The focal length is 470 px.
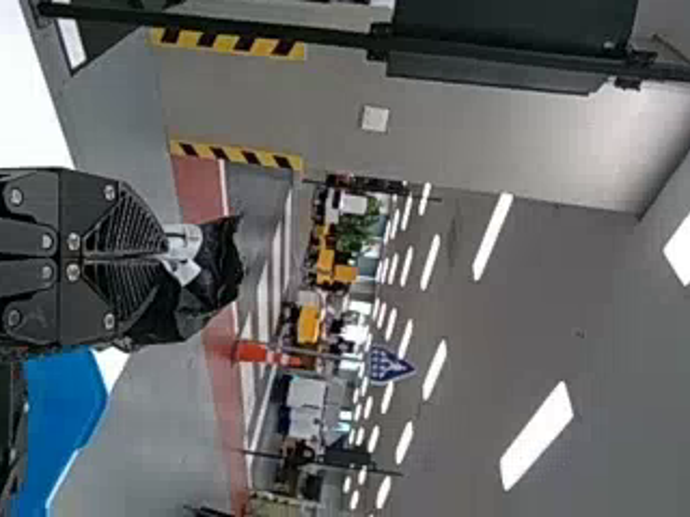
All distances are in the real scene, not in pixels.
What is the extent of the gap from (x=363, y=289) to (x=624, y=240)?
6491 millimetres

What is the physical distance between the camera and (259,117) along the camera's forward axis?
245.8 centimetres

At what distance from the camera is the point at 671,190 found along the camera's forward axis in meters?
2.460

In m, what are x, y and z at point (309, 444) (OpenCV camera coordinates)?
(-0.604, 3.106, 7.732)

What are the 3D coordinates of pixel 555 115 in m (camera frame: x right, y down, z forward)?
(1.013, -0.696, 2.320)

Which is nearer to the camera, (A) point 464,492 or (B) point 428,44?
(B) point 428,44

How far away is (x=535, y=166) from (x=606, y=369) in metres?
1.225

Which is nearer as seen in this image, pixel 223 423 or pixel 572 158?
pixel 572 158

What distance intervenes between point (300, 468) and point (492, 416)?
460.3cm

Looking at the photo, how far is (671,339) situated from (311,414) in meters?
6.273

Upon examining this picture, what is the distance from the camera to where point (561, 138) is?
94.09 inches

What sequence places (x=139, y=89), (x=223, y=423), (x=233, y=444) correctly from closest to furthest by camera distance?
1. (x=139, y=89)
2. (x=223, y=423)
3. (x=233, y=444)

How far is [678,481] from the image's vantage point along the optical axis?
2123 mm

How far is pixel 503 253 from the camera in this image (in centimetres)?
441.5

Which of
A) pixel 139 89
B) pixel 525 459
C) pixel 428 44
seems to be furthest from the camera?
pixel 525 459

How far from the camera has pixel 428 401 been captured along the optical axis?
5.749m

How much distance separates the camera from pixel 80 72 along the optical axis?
5.704 feet

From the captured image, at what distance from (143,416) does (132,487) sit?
1.524 ft

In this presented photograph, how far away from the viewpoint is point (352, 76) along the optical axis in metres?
2.284

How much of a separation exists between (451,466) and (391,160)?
350.3 cm

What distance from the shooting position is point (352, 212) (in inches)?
352.06

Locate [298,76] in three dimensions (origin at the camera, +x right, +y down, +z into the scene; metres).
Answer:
(-0.234, -0.908, 2.305)
